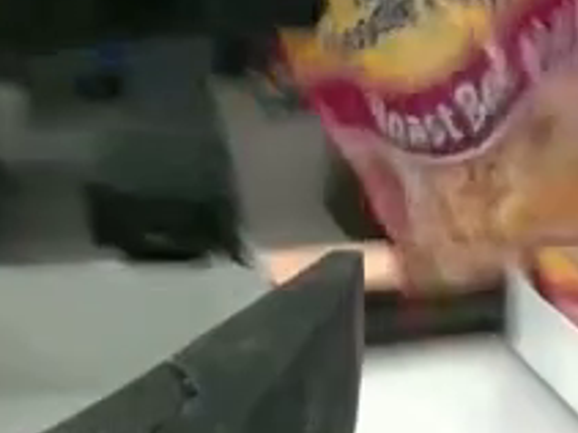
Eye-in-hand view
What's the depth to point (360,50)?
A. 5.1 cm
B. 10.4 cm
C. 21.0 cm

C

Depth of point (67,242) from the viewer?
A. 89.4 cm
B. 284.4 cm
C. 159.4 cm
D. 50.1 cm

B

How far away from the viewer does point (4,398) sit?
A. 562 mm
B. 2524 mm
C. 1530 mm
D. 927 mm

A

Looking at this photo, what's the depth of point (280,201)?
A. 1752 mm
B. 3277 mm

B

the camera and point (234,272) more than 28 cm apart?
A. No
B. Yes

B

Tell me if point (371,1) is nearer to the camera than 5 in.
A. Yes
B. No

B

